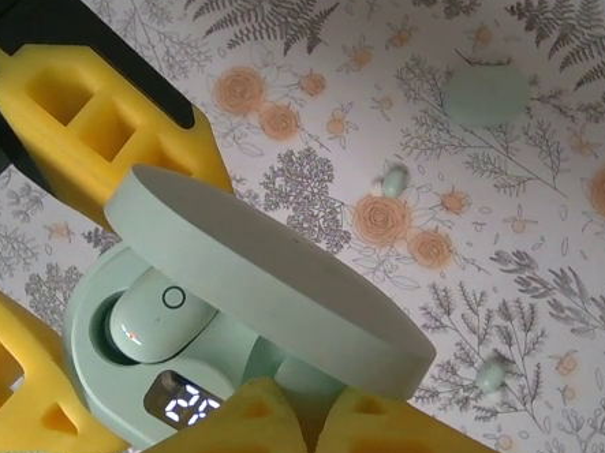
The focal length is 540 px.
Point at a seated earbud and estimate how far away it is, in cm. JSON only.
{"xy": [155, 317], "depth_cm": 9.4}
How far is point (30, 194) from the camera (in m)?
0.414
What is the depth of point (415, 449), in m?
0.070
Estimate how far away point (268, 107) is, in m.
0.413
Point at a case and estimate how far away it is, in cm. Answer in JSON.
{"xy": [100, 354], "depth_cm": 9.6}
